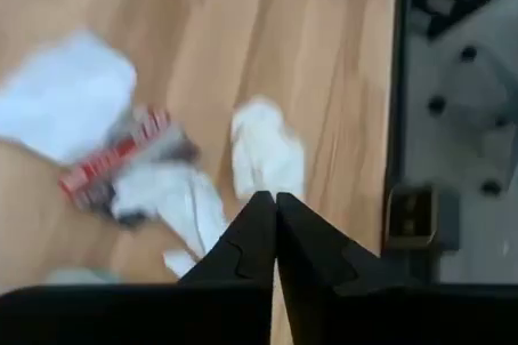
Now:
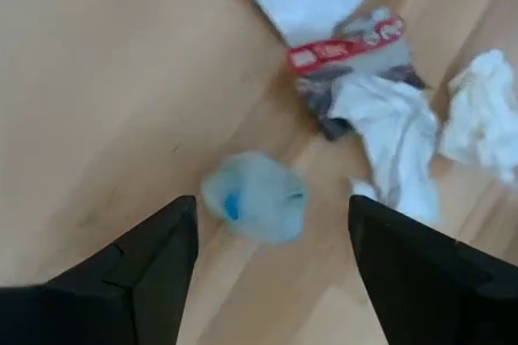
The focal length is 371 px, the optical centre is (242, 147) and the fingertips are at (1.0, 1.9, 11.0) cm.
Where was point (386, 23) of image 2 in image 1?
[147, 121]
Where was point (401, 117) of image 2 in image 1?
[183, 188]
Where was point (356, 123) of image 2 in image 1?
[149, 208]
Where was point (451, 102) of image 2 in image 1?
[232, 153]
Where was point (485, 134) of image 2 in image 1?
[262, 170]
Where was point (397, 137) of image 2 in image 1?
[190, 204]
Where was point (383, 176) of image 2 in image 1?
[193, 240]
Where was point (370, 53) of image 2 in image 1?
[141, 149]
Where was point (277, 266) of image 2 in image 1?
out of view
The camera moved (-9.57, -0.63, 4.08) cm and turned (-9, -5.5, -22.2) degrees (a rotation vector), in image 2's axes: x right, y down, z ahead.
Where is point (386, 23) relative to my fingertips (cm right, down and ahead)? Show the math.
Match in image 1: (147, 121)
Lens distortion: small
Without the rotation = (147, 121) rotated by (9, 5.5, 22.2) degrees = (209, 36)
Shift in x = 209 - 386 = -177 px
Pixels from centre = 209 - 242 = -33 px
Depth = (focal length × move right - pixels from centre × move ahead) / shift = (371 × (-9.57) - (-33) × 4.08) / (-177) = (-3550.47 - (-134.64)) / (-177) = -3415.83 / (-177) = 19.3 cm
Right of the camera = (x - centre x) × depth / focal length = (386 - 242) × 19.3 / 371 = 7.5 cm
Down from the camera = (y - centre y) × depth / focal length = (23 - 147) × 19.3 / 371 = -6.5 cm
Offset = (right, down, depth) - fingertips = (7.5, -6.5, 19.3) - (1.0, 1.9, 11.0) = (6.5, -8.4, 8.3) cm
Between the fingers? no
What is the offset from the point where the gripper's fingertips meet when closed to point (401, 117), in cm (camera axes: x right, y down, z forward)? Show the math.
Match in image 1: (183, 188)
Lens distortion: small
Without the rotation = (183, 188) rotated by (9, 5.5, 22.2) degrees = (218, 113)
Shift in x = 218 - 401 = -183 px
Pixels from centre = 218 - 242 = -24 px
Depth = (focal length × move right - pixels from centre × move ahead) / shift = (371 × (-9.57) - (-24) × 4.08) / (-183) = (-3550.47 - (-97.92)) / (-183) = -3452.55 / (-183) = 18.9 cm
Right of the camera = (x - centre x) × depth / focal length = (401 - 242) × 18.9 / 371 = 8.1 cm
Down from the camera = (y - centre y) × depth / focal length = (117 - 147) × 18.9 / 371 = -1.5 cm
Offset = (right, down, depth) - fingertips = (8.1, -1.5, 18.9) - (1.0, 1.9, 11.0) = (7.1, -3.4, 7.9) cm
Between the fingers? no
